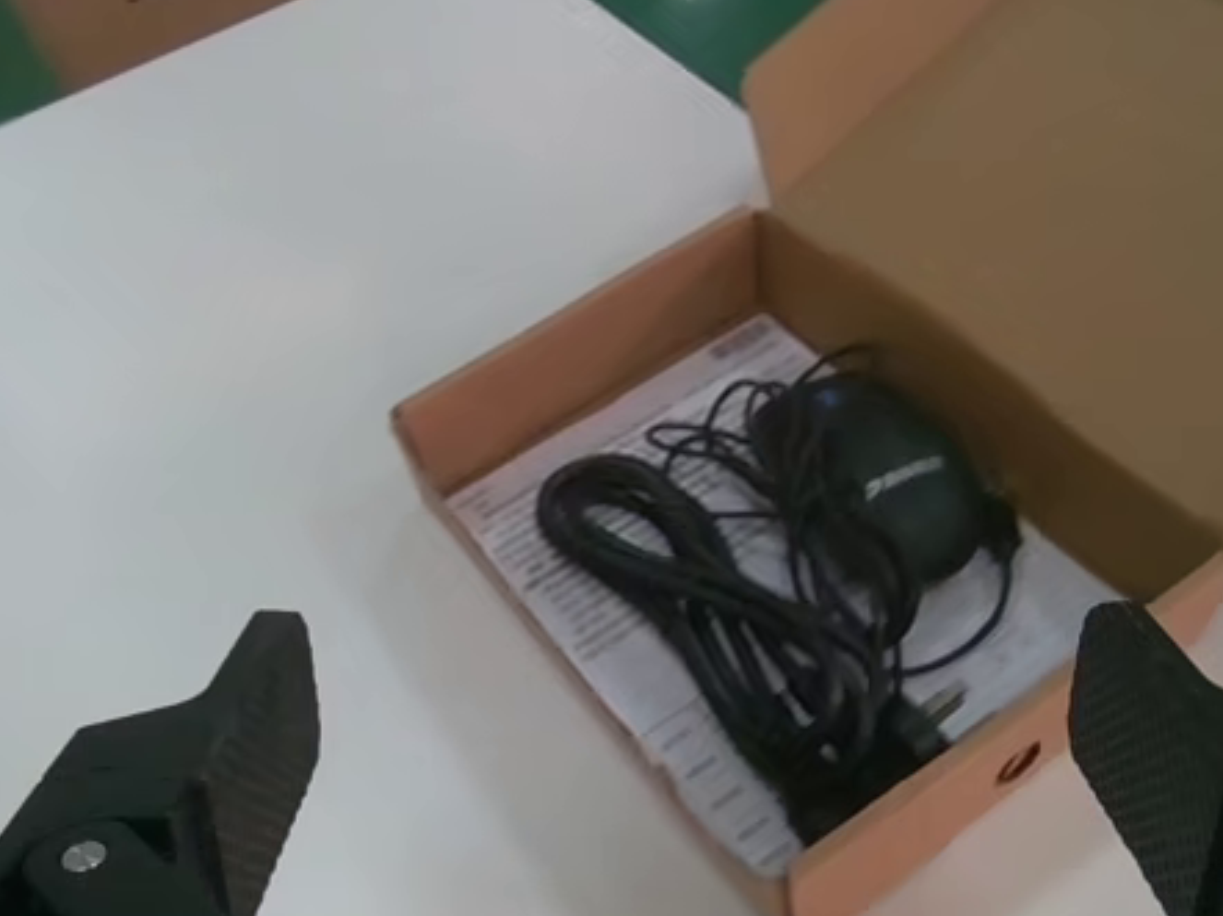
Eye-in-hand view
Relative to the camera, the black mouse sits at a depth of 16.7 inches.
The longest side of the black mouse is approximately 3.5 inches.
